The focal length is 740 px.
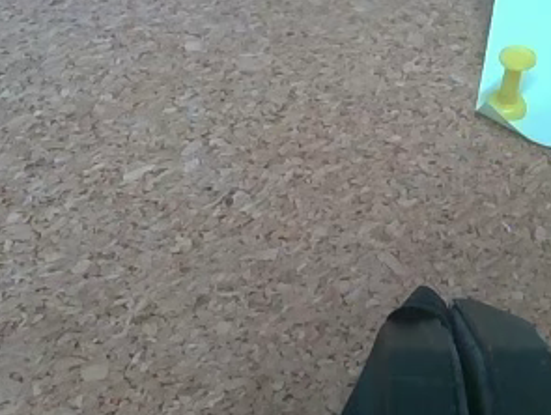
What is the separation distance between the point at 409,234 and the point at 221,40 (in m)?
0.061

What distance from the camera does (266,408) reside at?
0.097 meters

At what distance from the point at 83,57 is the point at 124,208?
0.136ft

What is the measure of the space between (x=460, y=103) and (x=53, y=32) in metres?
0.081

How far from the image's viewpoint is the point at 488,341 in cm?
8.1

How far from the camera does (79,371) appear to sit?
0.102 metres

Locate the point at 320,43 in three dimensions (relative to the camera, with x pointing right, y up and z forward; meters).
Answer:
(0.009, 0.033, 0.151)

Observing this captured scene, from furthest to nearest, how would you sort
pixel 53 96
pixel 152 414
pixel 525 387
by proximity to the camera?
pixel 53 96 > pixel 152 414 > pixel 525 387

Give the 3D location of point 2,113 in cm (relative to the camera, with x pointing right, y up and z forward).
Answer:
(-4.7, 1.6, 13.9)

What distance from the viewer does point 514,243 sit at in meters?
0.114

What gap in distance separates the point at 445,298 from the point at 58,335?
55 millimetres

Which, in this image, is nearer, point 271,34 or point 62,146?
point 62,146

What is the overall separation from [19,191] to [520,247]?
0.265ft

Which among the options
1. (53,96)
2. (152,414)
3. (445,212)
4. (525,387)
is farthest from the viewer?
(53,96)

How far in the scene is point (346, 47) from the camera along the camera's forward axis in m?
0.150

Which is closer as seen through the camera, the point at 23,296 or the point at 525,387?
the point at 525,387

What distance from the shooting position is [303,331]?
105 mm

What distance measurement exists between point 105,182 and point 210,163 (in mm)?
17

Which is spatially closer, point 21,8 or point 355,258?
point 355,258

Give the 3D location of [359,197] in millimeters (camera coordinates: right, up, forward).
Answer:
(14, 2, 122)

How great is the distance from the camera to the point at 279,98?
140 mm

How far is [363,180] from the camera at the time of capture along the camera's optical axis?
0.124 metres

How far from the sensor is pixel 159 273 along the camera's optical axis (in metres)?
0.113
